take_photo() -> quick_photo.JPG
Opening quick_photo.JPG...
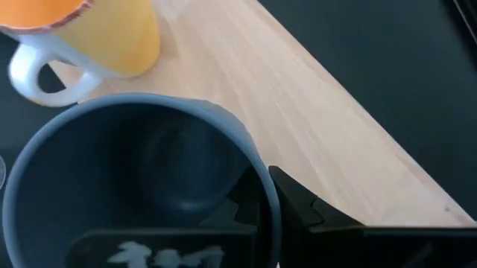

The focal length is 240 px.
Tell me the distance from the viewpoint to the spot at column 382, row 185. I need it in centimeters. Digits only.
20.1
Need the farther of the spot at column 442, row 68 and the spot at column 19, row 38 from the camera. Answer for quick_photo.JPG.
spot at column 442, row 68
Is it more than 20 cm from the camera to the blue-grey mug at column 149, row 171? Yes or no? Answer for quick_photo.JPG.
No.
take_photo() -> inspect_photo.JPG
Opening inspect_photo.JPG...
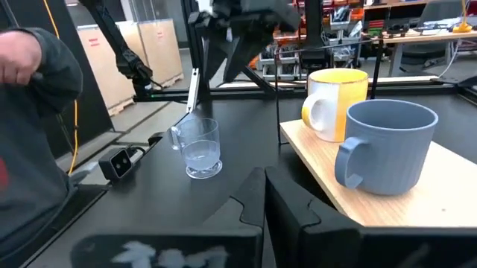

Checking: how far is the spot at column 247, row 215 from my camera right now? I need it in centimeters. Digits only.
6.2
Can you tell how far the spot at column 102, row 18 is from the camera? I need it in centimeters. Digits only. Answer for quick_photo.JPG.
13.3
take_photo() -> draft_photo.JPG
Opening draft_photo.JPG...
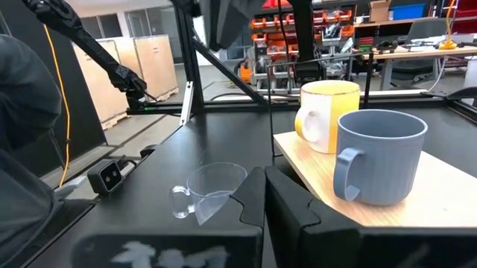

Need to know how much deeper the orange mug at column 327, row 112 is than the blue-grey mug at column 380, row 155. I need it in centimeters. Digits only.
11.4
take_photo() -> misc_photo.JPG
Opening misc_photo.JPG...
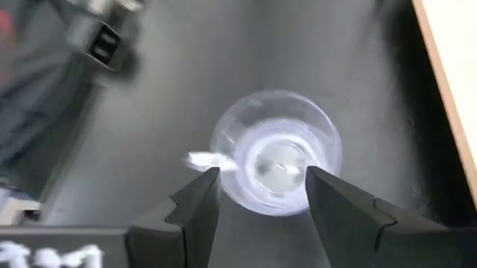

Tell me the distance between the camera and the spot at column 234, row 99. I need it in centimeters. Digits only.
25.0
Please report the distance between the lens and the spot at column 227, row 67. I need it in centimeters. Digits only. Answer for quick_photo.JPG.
22.3
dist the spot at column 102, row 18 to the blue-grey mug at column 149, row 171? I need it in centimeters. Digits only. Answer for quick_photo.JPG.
9.1
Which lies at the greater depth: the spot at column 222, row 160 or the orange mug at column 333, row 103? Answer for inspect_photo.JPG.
spot at column 222, row 160
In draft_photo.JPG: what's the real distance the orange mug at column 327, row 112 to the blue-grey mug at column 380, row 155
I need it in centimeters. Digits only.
12.6
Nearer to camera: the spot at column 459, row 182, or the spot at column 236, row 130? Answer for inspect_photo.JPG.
spot at column 459, row 182
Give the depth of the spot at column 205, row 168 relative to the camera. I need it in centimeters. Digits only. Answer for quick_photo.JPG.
14.7
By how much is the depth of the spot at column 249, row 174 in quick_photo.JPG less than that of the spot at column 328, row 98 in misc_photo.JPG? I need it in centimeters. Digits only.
13.6
